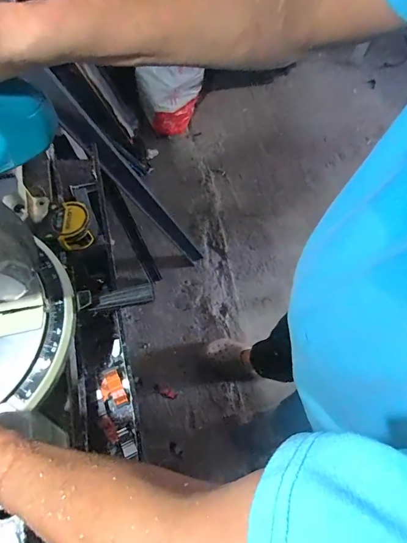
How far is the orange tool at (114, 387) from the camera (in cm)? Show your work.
Edge pixels: (105, 372), (119, 405)
True size parallel to the image plane: about 5.5 cm
Size in the image = sqrt((119 - 105)^2 + (405 - 372)^2) = 36 px
Focal length: about 370 px
Distance from the camera = focal length * true size / size in the image = 370 * 5.5 / 36 = 56.5 cm
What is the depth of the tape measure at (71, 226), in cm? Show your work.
Edge pixels: (73, 201), (73, 251)
True size parallel to the image plane: about 8.1 cm
Size in the image = 251 - 201 = 50 px
Distance from the camera = focal length * true size / size in the image = 370 * 8.1 / 50 = 59.9 cm
